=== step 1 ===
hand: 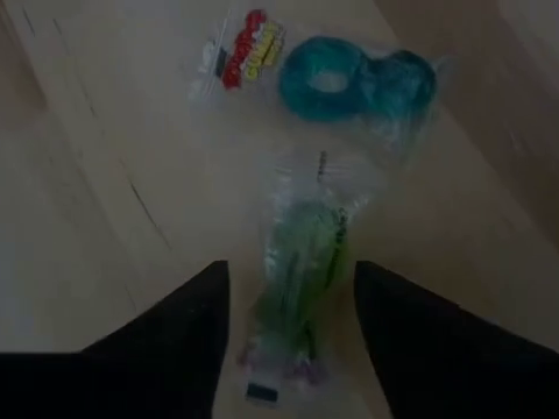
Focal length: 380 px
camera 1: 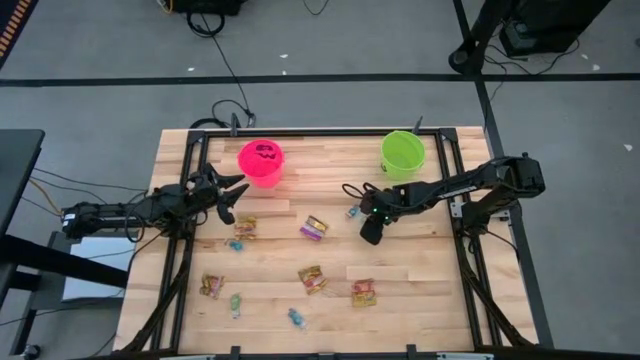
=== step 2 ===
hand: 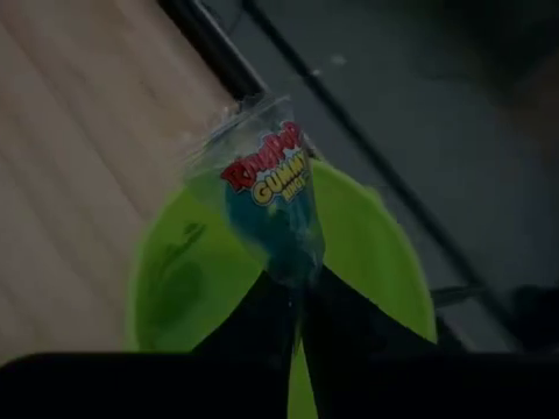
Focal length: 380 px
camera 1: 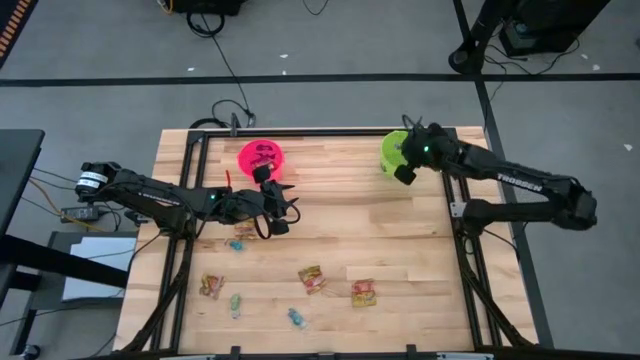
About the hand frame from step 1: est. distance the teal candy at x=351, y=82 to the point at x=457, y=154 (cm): 3.8
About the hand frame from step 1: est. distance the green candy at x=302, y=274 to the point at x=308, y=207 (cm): 2.0
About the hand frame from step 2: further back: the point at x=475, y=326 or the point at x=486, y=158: point at x=486, y=158
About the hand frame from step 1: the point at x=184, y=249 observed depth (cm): 12.2
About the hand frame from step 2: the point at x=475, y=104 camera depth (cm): 208.1
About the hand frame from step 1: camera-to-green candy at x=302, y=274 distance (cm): 11.7
